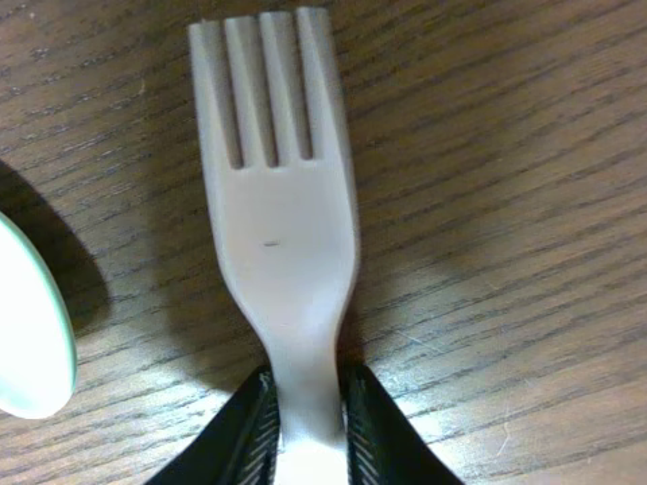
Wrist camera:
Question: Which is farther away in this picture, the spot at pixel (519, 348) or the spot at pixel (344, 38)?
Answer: the spot at pixel (519, 348)

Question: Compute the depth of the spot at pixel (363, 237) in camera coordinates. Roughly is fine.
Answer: 8 cm

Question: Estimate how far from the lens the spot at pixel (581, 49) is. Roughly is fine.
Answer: 8 cm

